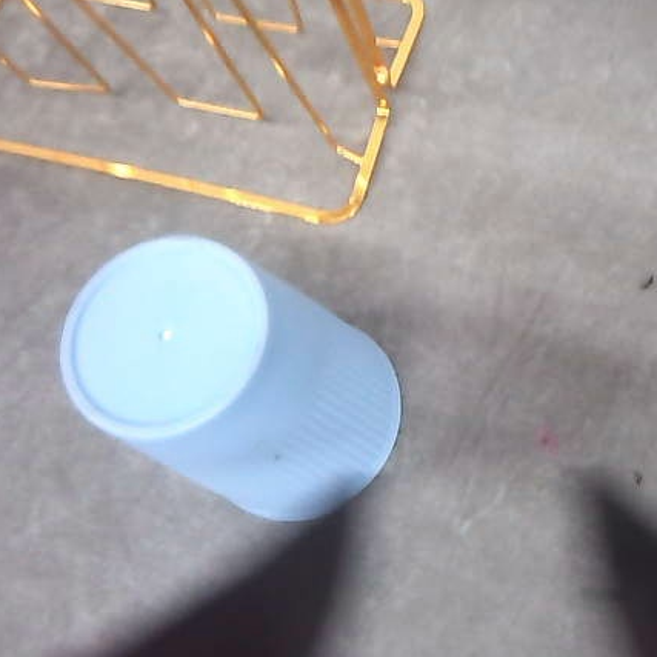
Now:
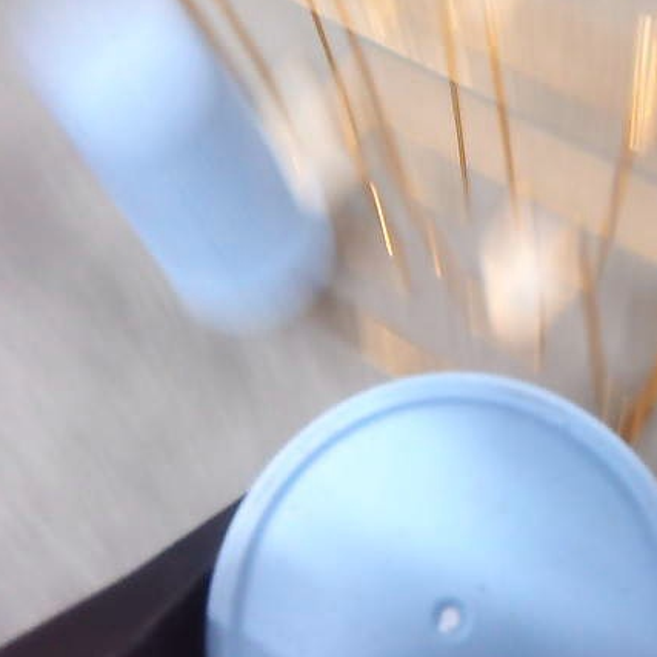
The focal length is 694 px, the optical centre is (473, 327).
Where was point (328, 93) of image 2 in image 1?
out of view
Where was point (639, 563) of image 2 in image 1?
moved
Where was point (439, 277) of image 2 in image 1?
[140, 81]
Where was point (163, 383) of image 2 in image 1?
out of view
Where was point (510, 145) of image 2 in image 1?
out of view
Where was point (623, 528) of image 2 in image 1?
moved
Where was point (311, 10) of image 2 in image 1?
out of view
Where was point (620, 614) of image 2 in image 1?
moved
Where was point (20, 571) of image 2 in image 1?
out of view
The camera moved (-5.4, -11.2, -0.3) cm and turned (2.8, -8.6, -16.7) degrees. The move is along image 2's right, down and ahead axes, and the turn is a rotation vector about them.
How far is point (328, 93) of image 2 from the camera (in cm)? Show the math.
Same point in image 1: out of view, so can't triangulate
Depth: about 42.8 cm
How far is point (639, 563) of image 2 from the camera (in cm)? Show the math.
Same point in image 1: it moved, so can't triangulate
Depth: about 7.8 cm
